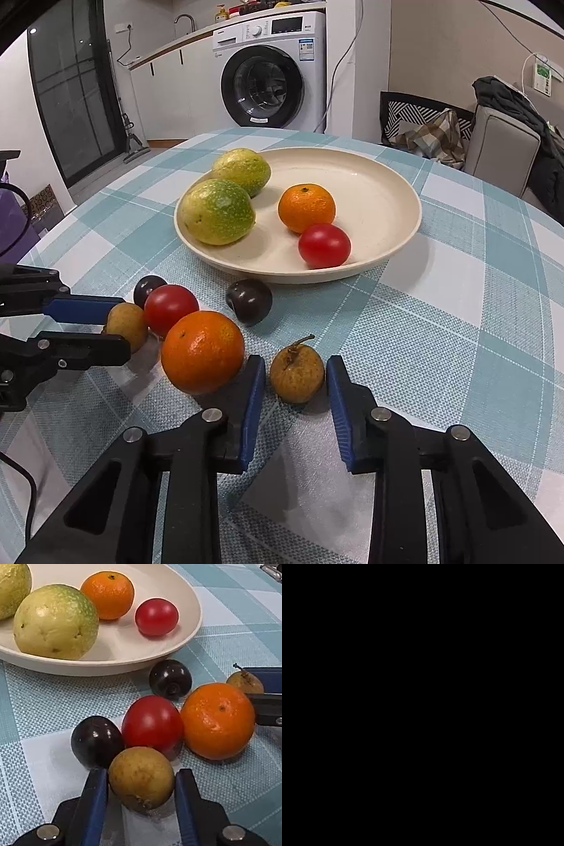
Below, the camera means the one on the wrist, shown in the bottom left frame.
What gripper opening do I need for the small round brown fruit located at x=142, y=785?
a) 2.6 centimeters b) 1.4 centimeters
a
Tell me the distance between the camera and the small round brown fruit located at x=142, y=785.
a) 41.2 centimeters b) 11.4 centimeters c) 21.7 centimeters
b
